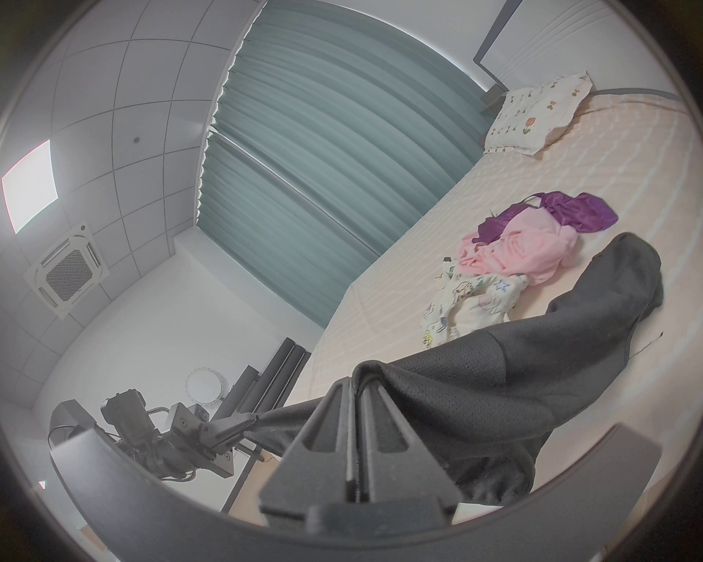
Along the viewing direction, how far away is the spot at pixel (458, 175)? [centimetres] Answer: 128.6 cm.
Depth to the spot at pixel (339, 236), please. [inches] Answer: 77.4 in.
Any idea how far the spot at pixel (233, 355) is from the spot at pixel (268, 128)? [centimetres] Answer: 276.6 cm.
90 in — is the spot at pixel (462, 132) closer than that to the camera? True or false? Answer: True.
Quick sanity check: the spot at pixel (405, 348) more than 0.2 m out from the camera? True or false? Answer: True.
